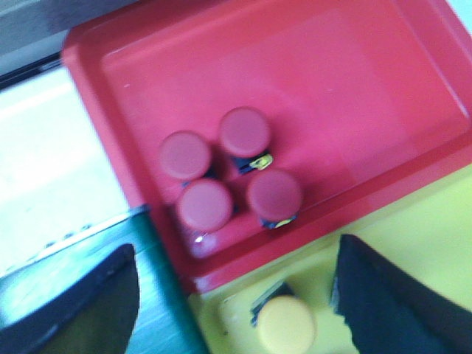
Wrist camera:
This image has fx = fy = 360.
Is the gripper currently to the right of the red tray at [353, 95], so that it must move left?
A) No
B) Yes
A) No

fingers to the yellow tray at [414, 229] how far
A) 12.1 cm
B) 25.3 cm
B) 25.3 cm

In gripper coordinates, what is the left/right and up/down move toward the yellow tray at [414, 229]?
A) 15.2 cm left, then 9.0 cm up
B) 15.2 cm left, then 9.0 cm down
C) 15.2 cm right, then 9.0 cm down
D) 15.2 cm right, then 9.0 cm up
C) 15.2 cm right, then 9.0 cm down

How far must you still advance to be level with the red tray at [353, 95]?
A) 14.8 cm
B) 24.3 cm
B) 24.3 cm

